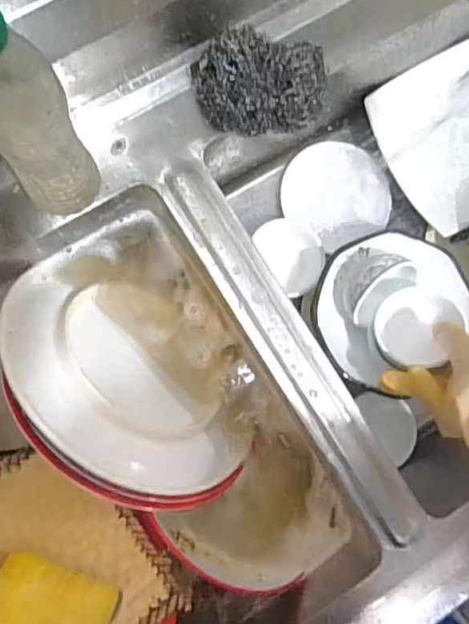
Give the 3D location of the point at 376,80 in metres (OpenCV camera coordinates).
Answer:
(0.169, -0.275, 0.647)

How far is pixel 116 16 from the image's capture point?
40.9 centimetres

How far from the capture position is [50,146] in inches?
14.35

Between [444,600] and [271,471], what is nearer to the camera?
[444,600]

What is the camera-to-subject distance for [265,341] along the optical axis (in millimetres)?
490

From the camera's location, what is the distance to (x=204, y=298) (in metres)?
0.57

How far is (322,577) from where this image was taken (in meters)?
0.51

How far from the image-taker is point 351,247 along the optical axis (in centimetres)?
64.7

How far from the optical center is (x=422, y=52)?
0.64 meters

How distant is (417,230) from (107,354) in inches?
17.35

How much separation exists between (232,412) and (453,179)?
429 millimetres

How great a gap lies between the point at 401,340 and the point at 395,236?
12.5cm

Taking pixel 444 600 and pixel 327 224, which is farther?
pixel 327 224

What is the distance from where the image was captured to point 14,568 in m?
0.50

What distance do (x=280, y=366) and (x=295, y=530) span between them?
190 millimetres

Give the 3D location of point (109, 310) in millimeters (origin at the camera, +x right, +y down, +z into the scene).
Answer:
(-128, -1, 561)

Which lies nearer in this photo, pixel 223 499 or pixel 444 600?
pixel 444 600

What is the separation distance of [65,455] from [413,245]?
447 mm

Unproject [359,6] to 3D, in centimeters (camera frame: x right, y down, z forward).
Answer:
(12.9, -31.5, 56.3)

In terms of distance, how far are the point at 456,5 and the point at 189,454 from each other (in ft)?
1.82

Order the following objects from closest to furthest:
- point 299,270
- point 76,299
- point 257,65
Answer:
point 257,65 → point 76,299 → point 299,270

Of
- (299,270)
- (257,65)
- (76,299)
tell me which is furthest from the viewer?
(299,270)

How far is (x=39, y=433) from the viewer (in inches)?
17.45
